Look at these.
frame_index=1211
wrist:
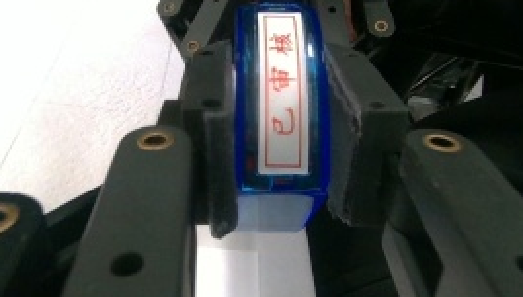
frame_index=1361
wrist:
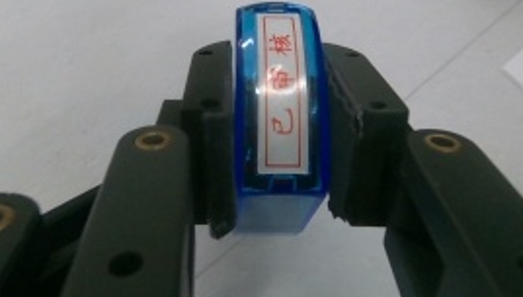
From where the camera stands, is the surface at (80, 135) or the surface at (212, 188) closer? The surface at (212, 188)
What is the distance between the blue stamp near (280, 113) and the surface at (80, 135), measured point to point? 4 in
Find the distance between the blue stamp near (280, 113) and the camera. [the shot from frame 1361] 4 in
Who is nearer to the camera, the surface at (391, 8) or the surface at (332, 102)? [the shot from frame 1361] The surface at (332, 102)
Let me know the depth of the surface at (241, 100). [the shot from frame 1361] 4 in
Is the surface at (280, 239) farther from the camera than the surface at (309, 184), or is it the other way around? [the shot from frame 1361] The surface at (280, 239)
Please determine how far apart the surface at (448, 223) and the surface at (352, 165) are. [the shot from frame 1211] 1 in
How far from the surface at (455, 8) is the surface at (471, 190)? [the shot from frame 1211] 12 in
